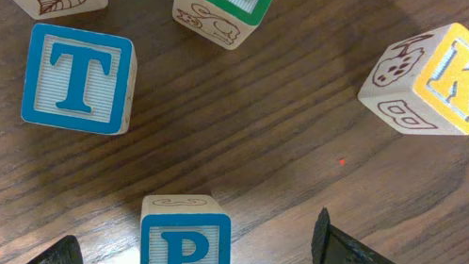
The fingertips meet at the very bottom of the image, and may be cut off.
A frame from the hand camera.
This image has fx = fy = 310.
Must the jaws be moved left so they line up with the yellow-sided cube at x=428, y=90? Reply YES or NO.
NO

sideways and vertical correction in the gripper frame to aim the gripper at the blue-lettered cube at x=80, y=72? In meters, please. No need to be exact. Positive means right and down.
-0.03, -0.05

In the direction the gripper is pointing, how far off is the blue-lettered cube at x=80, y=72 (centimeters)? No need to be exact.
2

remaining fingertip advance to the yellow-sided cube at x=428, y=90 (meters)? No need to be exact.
0.03

